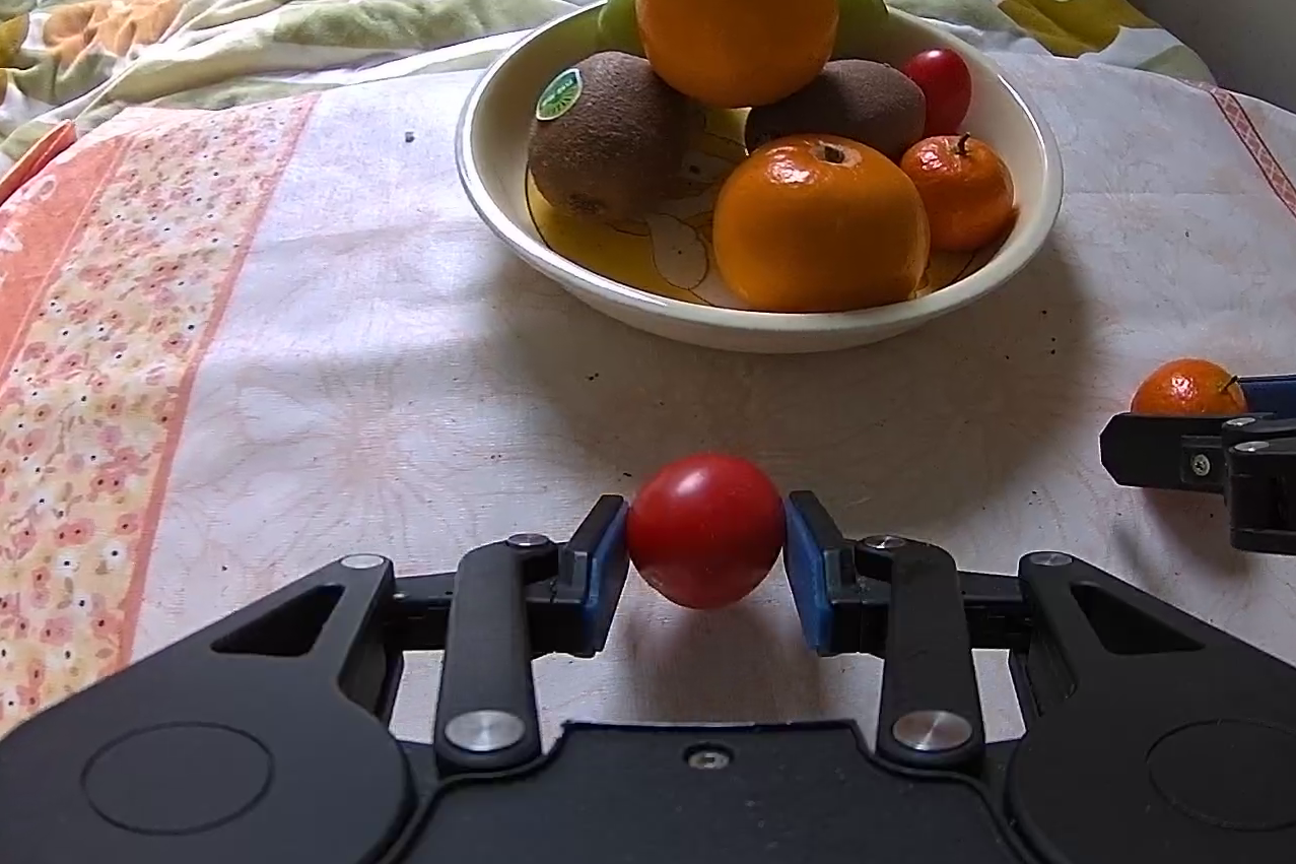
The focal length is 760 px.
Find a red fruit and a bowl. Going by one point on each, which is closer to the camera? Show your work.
Red fruit: at (706, 523), depth ≈ 13.5 cm
Bowl: at (492, 138), depth ≈ 24.0 cm
Comparison: 13.5 < 24.0
Answer: red fruit
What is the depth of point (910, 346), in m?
0.220
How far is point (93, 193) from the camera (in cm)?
26.8
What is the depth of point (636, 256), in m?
0.233
